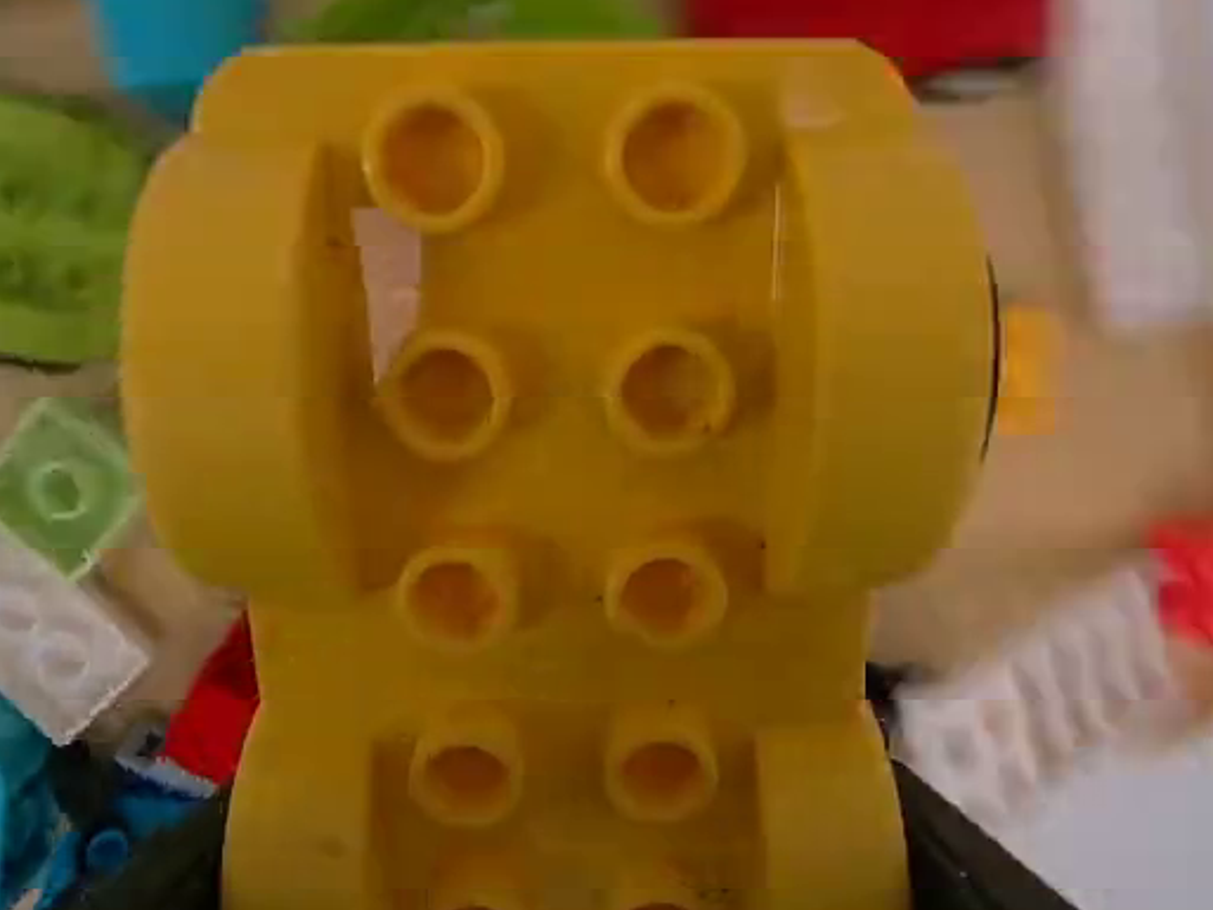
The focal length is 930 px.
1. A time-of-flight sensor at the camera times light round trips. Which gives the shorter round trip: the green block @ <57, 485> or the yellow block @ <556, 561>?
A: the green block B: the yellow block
B: the yellow block
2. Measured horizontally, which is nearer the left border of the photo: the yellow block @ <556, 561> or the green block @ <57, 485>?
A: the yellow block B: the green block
B: the green block
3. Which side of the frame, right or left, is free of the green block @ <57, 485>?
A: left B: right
B: right
